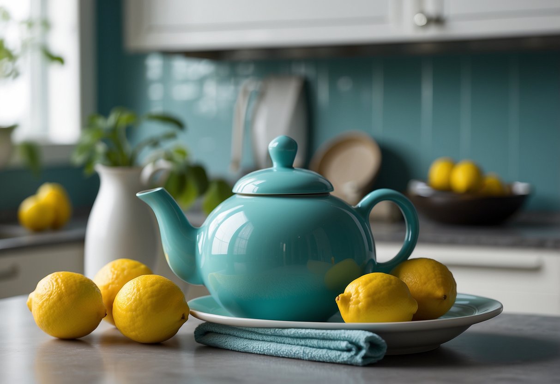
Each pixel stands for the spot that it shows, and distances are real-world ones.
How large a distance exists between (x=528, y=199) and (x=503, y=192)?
0.36 m

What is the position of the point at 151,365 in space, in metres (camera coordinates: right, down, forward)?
(-0.13, 0.18, 0.77)

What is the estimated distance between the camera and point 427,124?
2.84 m

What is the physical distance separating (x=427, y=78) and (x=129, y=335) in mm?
2187

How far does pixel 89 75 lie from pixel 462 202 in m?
1.77

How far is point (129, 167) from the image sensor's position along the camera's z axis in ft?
4.14

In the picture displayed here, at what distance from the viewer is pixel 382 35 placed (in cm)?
249

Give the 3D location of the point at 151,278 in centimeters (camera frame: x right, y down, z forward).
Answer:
(-15, 10, 85)

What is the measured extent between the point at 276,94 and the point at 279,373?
2.31m

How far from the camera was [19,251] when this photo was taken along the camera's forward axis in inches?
88.7

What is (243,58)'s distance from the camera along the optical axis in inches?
122

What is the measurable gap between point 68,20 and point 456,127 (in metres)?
1.69

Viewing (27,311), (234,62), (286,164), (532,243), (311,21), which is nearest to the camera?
(286,164)

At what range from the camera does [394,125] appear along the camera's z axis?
2889 millimetres

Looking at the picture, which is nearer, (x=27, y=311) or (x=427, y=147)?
(x=27, y=311)

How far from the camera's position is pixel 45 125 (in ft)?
10.3

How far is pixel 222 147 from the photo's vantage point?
3158mm

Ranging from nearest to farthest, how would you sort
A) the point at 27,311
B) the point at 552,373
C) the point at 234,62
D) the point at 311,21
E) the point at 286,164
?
the point at 552,373
the point at 286,164
the point at 27,311
the point at 311,21
the point at 234,62

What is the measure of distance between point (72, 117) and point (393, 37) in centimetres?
148

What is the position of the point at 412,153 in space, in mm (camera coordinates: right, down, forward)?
(512, -147, 2867)

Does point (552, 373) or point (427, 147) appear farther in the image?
point (427, 147)

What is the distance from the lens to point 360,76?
2.93 meters

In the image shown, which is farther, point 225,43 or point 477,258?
point 225,43
